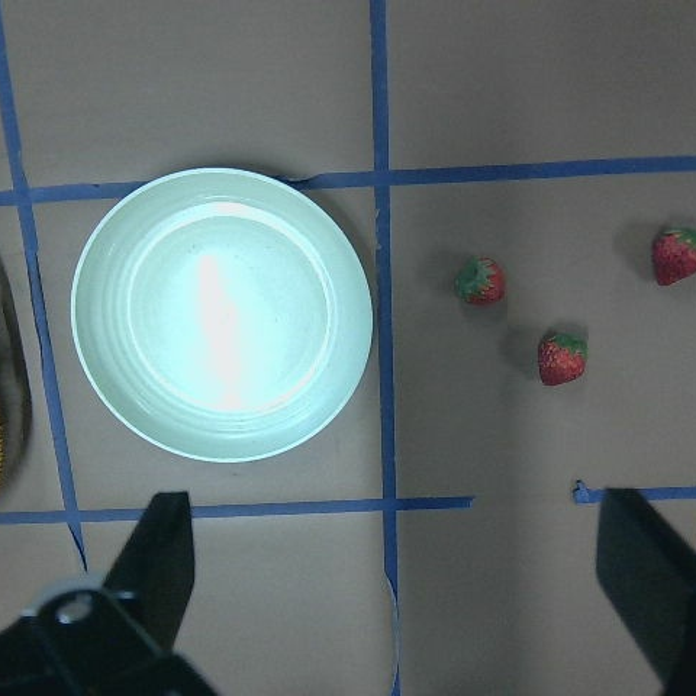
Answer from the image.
how much sideways and how much vertical for the gripper to target the small red strawberry at (679, 250)
Reply in plain English.
Needs 7.6 inches right and 1.6 inches up to point at the small red strawberry at (679, 250).
In the left-right direction, how far is the plate at (222, 308) from the fingers? Tell me briefly.
For the plate at (222, 308): 4.0 inches left.
Along the direction of approach, how far does the small red strawberry at (679, 250) lie ahead of the tips? Tell me briefly.
11.4 inches from the fingertips.
Along the direction of approach, how far does the plate at (222, 308) lie ahead of the tips? Tell me briefly.
Roughly 12.0 inches ahead of the tips.
